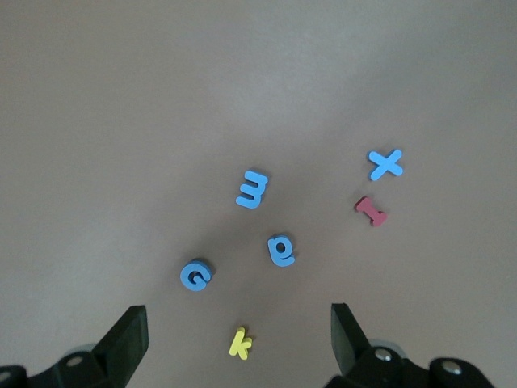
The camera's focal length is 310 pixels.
Compared with the blue cross, is the blue letter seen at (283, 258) on the right or the left in the picture?
Left
As seen in the frame, should the blue letter be carried up or down to reach the blue cross?
Up
Quick check: if the gripper pushes 40 centimetres straight ahead, do the fingertips stop short of the blue letter? True or false?
False
